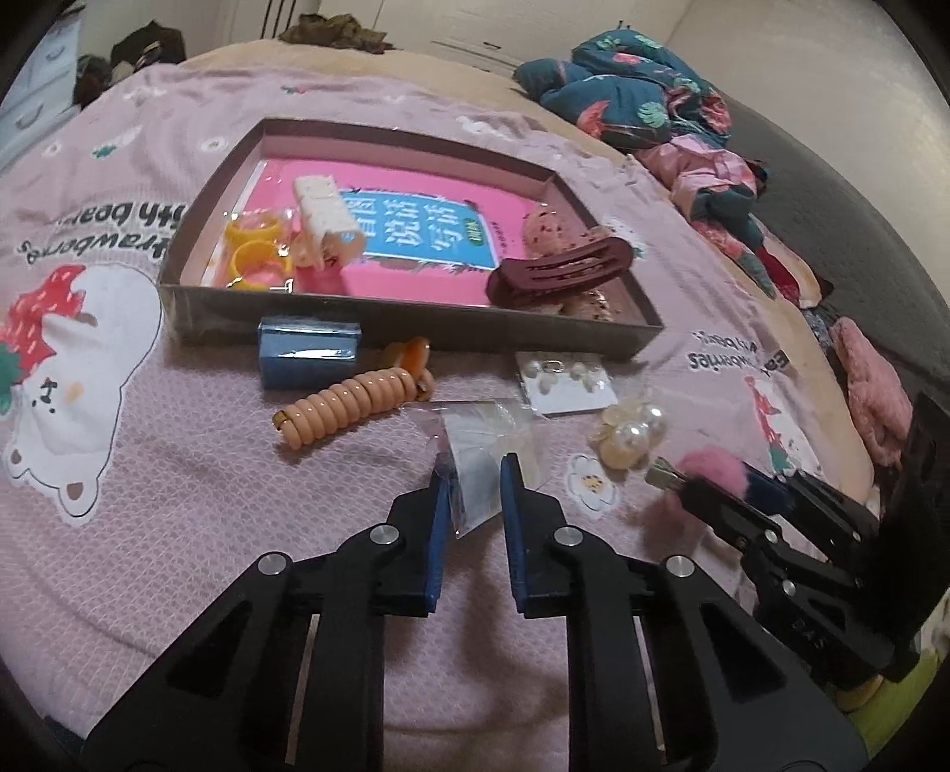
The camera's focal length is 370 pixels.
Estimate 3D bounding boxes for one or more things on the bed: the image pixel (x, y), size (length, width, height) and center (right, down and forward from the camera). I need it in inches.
- peach spiral hair tie: [306, 421], [3.0, 1.1, 0.6], [-1.9, 0.1, 5.9] in

